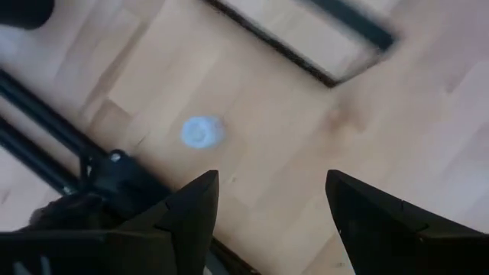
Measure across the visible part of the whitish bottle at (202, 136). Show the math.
True span ≈ 3.2 cm
Edges: (202, 116), (202, 148)
Span in pixels = 148 - 116 = 32 px
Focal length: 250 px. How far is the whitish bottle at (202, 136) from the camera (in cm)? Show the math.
Depth = focal length * true span / span in pixels = 250 * 3.2 / 32 = 25.0 cm
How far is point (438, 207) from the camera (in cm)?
27.4
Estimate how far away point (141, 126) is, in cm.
31.9
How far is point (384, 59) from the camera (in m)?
0.272
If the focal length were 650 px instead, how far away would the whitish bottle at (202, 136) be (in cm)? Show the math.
Depth = focal length * true span / span in pixels = 650 * 3.2 / 32 = 65.0 cm
